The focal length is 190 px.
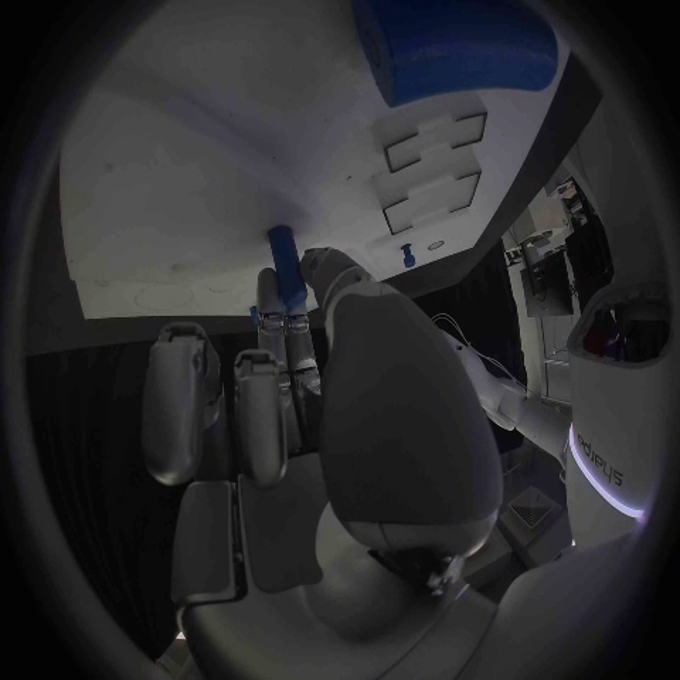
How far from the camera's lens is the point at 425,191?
0.101 metres

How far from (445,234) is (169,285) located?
0.969ft

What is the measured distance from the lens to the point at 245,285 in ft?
0.618

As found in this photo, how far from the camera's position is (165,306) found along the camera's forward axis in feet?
0.535

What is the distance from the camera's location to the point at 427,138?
6.7 centimetres

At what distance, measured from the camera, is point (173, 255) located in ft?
0.293

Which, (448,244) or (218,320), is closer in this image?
(448,244)

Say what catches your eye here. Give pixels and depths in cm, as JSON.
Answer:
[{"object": "small blue cylindrical peg", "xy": [289, 268], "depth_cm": 11.4}]

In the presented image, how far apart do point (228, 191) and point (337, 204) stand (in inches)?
3.00

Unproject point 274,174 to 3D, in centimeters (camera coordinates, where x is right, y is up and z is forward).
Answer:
(-3.0, 6.4, 7.7)

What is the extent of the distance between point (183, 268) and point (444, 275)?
54.3 centimetres

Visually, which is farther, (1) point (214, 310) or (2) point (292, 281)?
(1) point (214, 310)

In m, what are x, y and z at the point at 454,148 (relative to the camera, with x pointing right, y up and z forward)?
(0.064, 0.083, 0.071)

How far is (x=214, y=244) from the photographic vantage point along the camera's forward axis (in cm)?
9.9

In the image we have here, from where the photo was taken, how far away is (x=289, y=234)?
0.365 feet

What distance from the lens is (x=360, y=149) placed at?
0.271ft

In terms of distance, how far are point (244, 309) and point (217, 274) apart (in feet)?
0.455

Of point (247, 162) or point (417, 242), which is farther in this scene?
point (417, 242)
